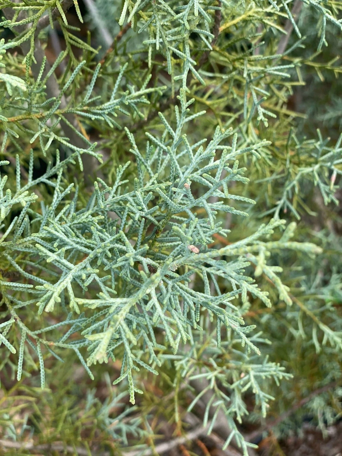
[request] Estimate how far from the lens the dry stick on ground near <290, 411> is. Measure in cm.
[reply] 37.3 cm
[request] What's the as-the-crow-flies distance from the brown twig near <116, 42> to the dry stick on ground near <290, 411>? Measure in cm.
[reply] 27.3 cm
[request] How far away from the viewer does the brown twig near <116, 42> sit? Measure in cm.
[reply] 25.5 cm
[request] I'd like to know the distance between the point at <66, 102> and the point at <306, 92>. Measure in cm.
[reply] 25.1 cm
[request] what depth is the point at <66, 102> at
Measure in cm.
[reply] 26.7 cm
